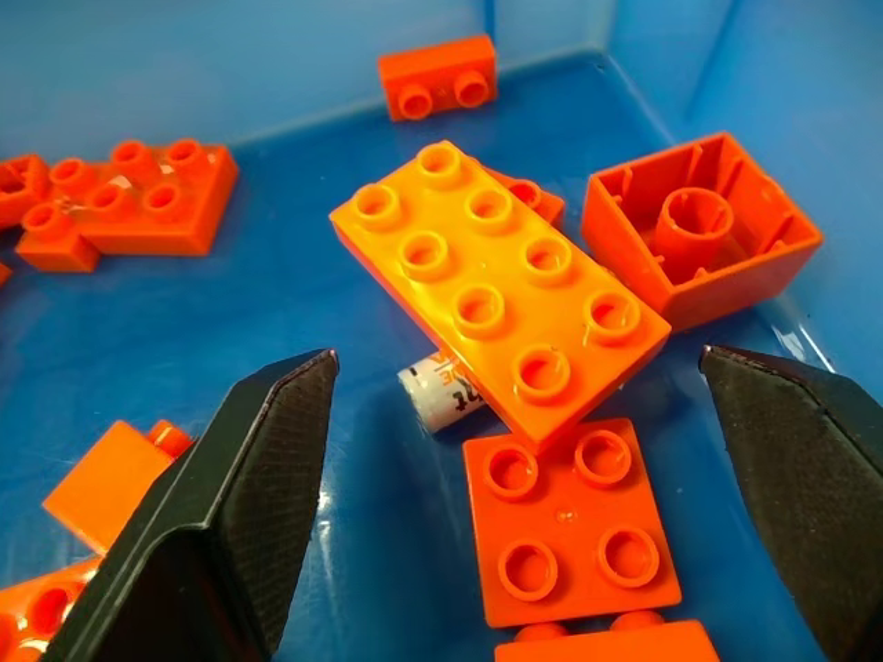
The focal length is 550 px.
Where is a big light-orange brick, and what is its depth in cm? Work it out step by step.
Location: (500, 286)
Endpoints: (431, 338), (554, 227)
Span in pixels = √((554 - 431)² + (338 - 227)²) = 166 px
True span ≈ 3.3 cm
Distance from the camera = focal length × true span / span in pixels = 550 × 3.3 / 166 = 10.9 cm
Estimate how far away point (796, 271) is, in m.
0.11
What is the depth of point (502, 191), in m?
0.11
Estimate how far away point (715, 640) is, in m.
0.09
